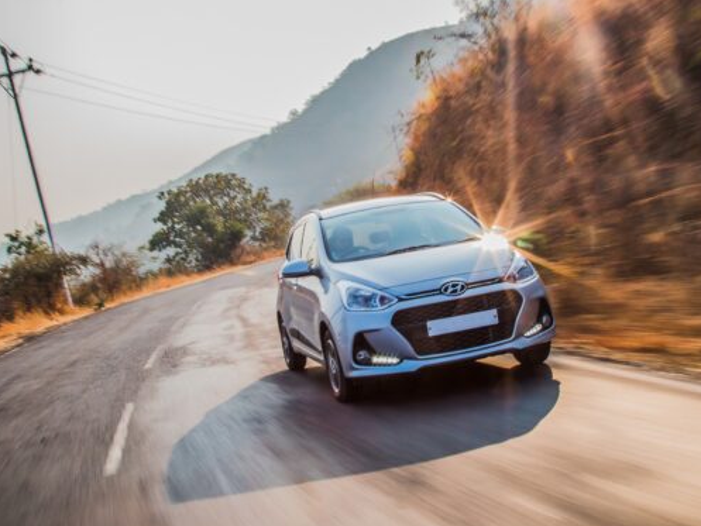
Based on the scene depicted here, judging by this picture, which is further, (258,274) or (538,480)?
(258,274)

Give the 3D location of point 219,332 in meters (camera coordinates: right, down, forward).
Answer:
(-2.52, 1.33, 14.96)

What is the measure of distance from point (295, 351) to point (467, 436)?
13.5 feet

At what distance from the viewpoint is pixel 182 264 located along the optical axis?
2542 inches

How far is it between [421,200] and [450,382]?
2204 mm

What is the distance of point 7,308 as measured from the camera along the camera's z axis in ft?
95.3

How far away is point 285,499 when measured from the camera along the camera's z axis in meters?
4.54

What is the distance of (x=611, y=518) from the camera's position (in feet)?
11.3

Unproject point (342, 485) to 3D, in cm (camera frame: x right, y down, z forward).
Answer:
(-5, 133, 461)

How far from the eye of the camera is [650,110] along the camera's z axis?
10.2m

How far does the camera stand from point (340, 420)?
6257 millimetres

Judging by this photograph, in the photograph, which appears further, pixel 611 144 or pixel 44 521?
pixel 611 144

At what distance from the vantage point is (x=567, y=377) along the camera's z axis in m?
6.32

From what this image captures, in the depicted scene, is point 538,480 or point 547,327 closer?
point 538,480

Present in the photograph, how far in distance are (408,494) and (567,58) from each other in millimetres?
10679

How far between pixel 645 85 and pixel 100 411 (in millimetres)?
8133

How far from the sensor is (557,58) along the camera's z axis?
44.7 ft

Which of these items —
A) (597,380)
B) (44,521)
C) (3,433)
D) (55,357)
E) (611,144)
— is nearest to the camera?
(44,521)

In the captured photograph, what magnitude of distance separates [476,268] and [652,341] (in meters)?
2.01

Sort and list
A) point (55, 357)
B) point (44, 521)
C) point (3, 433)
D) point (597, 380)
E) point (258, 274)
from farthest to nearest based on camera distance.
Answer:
point (258, 274) → point (55, 357) → point (3, 433) → point (597, 380) → point (44, 521)

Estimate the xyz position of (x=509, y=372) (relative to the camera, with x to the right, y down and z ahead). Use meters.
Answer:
(1.41, 0.98, 6.83)

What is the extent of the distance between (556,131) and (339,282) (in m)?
7.39

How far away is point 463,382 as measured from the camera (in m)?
6.74
